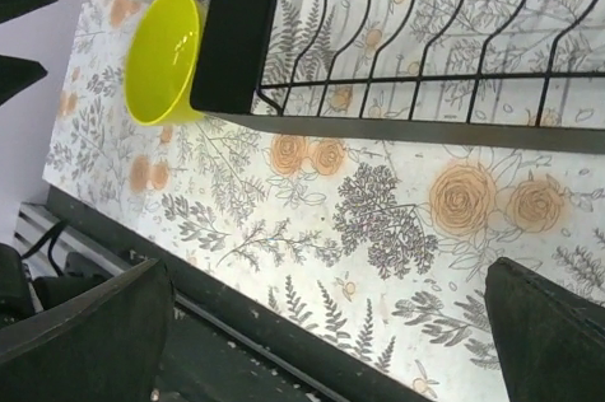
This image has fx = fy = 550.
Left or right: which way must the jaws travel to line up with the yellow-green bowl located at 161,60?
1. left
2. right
1

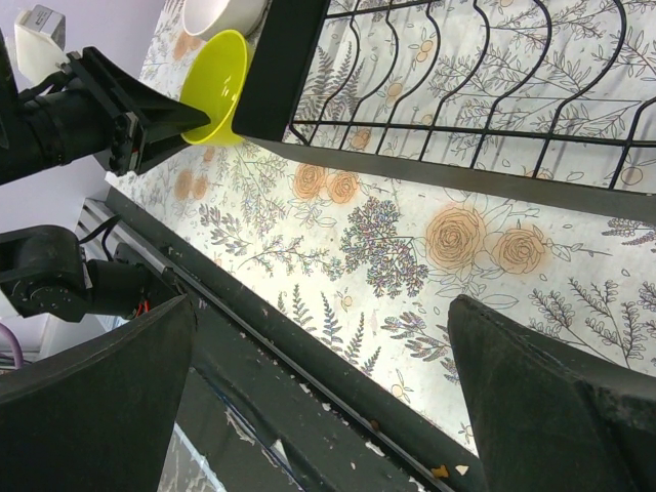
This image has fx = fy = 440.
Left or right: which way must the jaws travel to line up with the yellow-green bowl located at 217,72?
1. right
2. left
2

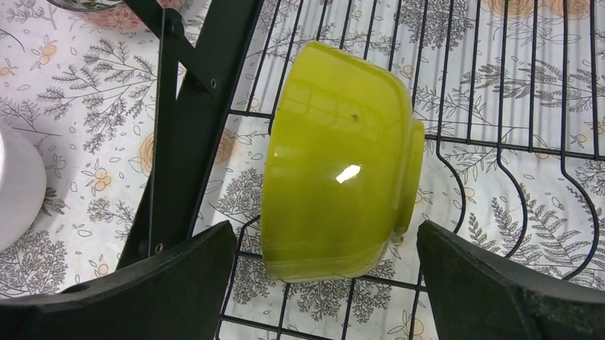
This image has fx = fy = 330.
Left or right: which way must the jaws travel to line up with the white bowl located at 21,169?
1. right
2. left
2

